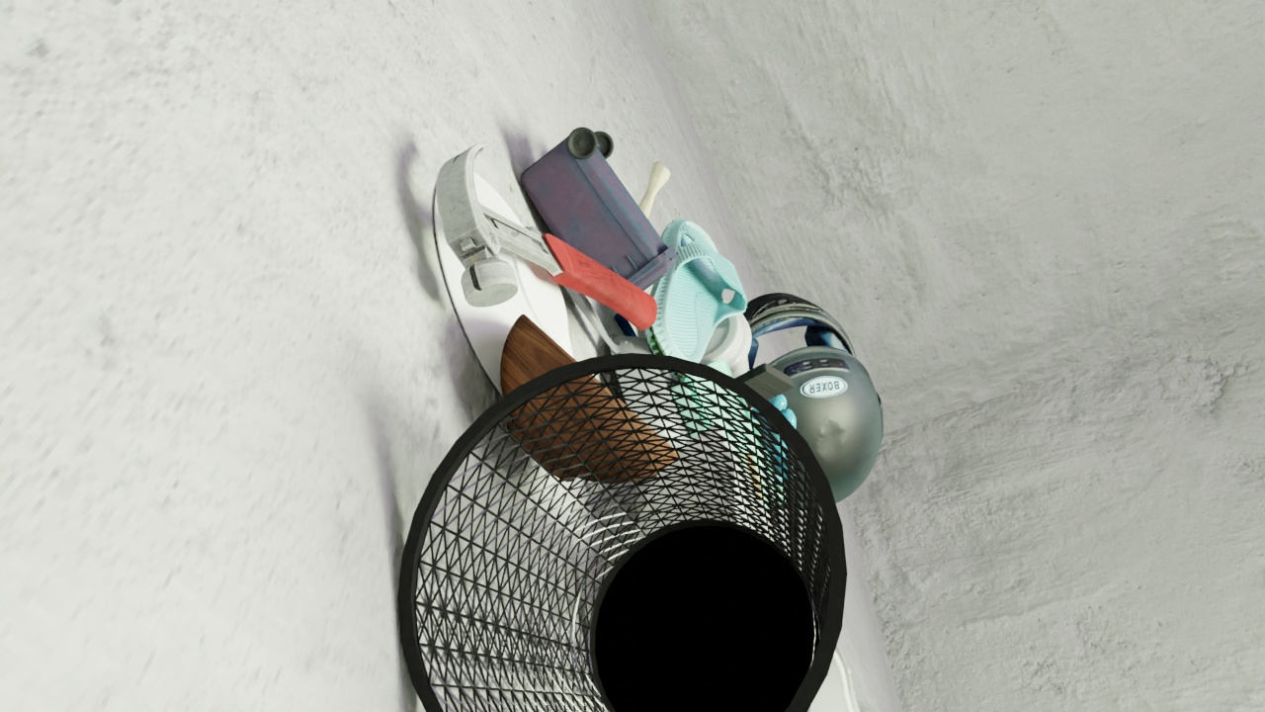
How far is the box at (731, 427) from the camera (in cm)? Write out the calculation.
Opposite edges: (672, 373), (784, 501)
True size ≈ 18.9 cm
Size in the image = √((784 − 672)² + (501 − 373)²) = 170 px
Focal length ≈ 910 px
Depth = focal length × true size ÷ size in the image = 910 × 18.9 ÷ 170 = 101.2 cm
